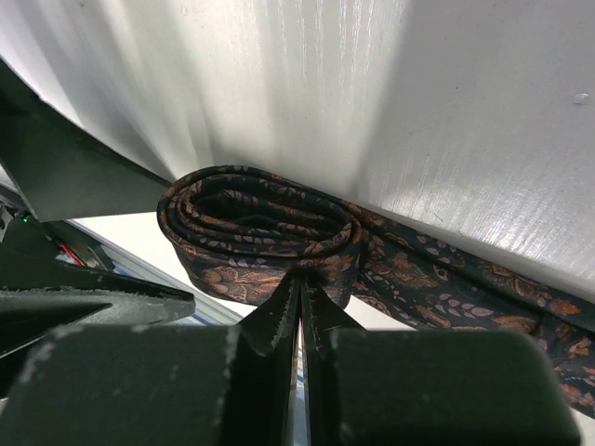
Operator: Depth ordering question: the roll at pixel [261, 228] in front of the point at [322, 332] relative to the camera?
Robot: No
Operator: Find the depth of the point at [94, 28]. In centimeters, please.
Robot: 16.2cm
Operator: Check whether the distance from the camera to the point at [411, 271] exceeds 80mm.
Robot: Yes
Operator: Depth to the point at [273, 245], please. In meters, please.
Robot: 0.146m
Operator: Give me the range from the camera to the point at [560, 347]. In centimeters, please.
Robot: 12.9cm
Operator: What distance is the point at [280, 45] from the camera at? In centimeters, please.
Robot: 11.8cm
